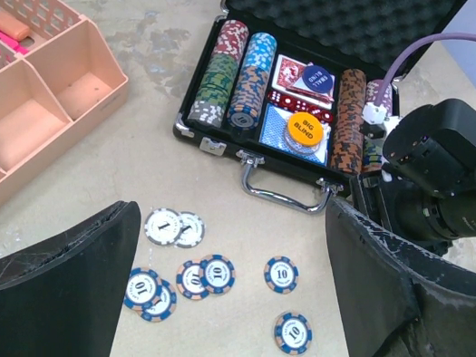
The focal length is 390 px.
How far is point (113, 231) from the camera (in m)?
0.119
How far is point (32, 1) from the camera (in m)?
0.438
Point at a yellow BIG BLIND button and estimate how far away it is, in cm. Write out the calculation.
Location: (306, 130)
Opposite edges: (287, 129), (322, 129)
Apparent size = 322 - 287 = 35 px
True size ≈ 4.7 cm
Distance = focal length × true size / apparent size = 390 × 4.7 / 35 = 52.4 cm
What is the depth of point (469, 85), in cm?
72.5
